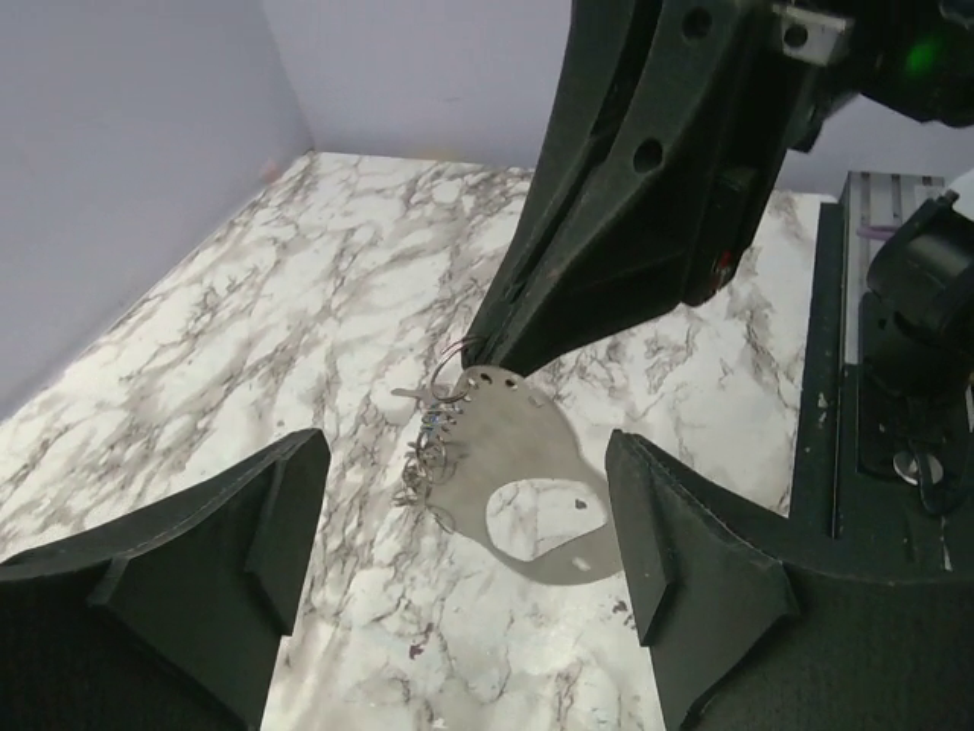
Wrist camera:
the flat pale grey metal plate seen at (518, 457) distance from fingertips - 0.05 m
